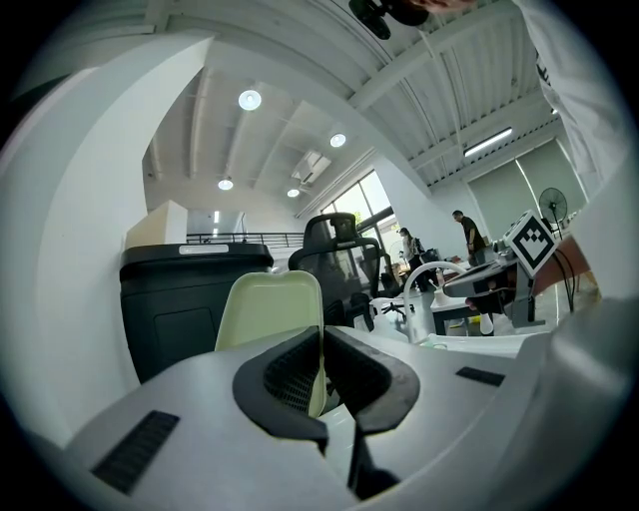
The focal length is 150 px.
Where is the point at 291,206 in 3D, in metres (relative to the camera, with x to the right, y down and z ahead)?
(-1.402, -2.441, 7.282)

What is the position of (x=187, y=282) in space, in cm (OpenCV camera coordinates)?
(-35.9, 7.7, 33.0)

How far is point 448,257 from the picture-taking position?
3359 millimetres

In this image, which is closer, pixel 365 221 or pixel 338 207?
pixel 365 221

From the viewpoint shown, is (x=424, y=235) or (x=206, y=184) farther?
(x=206, y=184)

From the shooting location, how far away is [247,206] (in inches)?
229.18

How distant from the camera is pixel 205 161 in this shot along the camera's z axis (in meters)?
4.21

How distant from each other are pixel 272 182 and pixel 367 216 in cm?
440.7

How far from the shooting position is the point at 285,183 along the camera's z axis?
641.2cm

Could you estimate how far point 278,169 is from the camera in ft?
18.35

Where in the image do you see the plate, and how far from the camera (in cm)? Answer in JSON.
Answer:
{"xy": [271, 317], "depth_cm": 12.9}

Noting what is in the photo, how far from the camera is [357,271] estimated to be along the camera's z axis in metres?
0.78

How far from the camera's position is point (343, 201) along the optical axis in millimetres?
6531

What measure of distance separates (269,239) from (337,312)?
239.92 inches

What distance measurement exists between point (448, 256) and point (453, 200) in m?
1.60

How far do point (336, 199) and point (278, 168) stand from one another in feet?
9.71

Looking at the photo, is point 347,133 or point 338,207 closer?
point 347,133

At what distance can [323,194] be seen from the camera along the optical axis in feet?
21.41
